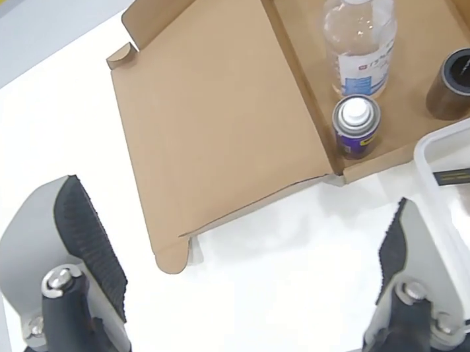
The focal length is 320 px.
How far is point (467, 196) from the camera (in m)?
0.34
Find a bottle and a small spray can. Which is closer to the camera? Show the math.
Bottle: at (360, 23), depth ~ 25.6 cm
Small spray can: at (357, 115), depth ~ 28.2 cm
Comparison: 25.6 < 28.2
Closer: bottle
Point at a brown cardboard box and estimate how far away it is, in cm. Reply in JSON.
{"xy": [228, 98], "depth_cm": 39.7}
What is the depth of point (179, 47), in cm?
44.5
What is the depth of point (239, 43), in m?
0.39
